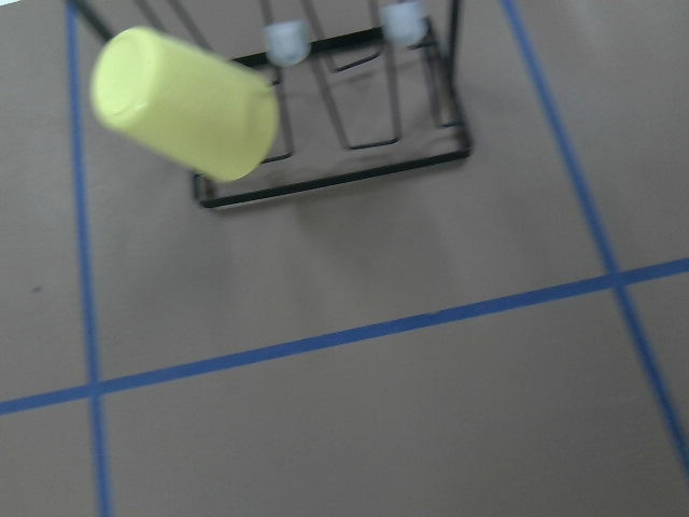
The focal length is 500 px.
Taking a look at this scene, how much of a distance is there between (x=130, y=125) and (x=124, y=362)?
20.0 centimetres

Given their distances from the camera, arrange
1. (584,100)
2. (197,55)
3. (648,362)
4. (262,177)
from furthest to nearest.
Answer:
(262,177)
(584,100)
(648,362)
(197,55)

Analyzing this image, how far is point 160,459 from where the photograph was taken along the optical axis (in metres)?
0.380

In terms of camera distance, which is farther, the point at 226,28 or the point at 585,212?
the point at 226,28

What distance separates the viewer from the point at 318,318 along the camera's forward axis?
365mm

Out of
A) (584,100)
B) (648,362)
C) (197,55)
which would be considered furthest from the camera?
(584,100)

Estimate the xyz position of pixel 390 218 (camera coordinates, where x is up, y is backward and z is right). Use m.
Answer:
(0.031, -0.360, 0.033)

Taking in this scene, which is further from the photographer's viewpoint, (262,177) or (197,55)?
(262,177)

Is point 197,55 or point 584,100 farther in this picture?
point 584,100

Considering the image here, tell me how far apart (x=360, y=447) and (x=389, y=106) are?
248 mm

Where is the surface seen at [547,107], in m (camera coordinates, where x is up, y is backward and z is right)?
(0.107, -0.349, 0.142)

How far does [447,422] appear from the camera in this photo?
0.339m

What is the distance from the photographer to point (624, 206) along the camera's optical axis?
33.0 centimetres

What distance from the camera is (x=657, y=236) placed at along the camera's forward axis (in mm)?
323

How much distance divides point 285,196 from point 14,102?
277 mm

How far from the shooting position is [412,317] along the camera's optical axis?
0.351 metres

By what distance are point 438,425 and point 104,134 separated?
355 mm

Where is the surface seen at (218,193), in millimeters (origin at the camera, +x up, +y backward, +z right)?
(54, -398, -101)

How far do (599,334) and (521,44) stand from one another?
21.0cm

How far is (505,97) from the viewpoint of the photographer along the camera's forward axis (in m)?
0.356

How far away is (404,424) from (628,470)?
142 mm

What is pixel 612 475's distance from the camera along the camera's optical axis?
31.4cm

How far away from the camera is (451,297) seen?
1.135 feet
